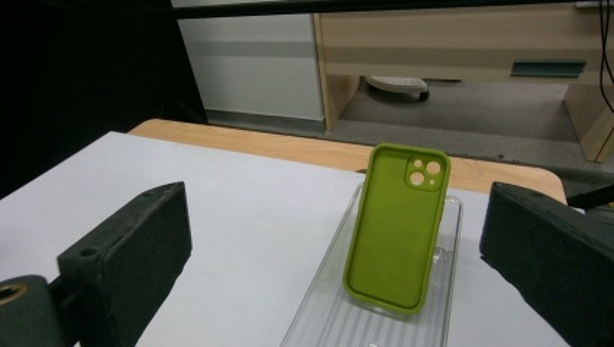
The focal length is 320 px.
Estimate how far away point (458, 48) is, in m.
1.231
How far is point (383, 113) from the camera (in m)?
1.835
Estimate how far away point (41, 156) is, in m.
1.182
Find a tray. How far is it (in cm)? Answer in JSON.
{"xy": [338, 321], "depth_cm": 28.8}
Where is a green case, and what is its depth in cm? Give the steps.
Pixel: (388, 262)
Edge pixels: (380, 305), (412, 148)
Span in pixels = sqrt((412 - 380)^2 + (305 - 148)^2) = 160 px
Real span: about 15.2 cm
Depth = focal length * real span / span in pixels = 320 * 15.2 / 160 = 30.4 cm
